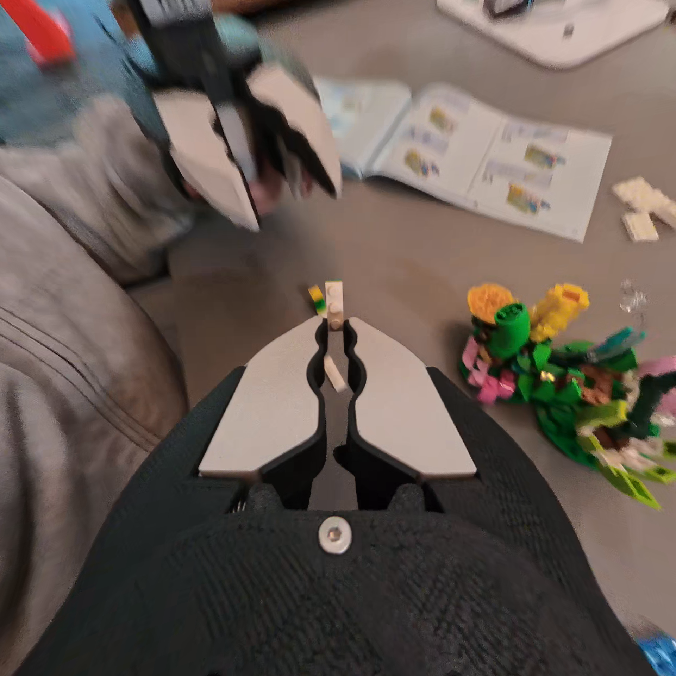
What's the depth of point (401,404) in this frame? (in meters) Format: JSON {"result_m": 0.081}
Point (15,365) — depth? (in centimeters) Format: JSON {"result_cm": 16.7}
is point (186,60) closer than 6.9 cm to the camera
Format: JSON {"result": false}
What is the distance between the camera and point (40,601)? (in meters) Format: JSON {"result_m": 0.153}
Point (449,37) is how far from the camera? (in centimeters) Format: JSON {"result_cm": 34.5}
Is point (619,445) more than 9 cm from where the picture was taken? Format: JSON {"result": true}
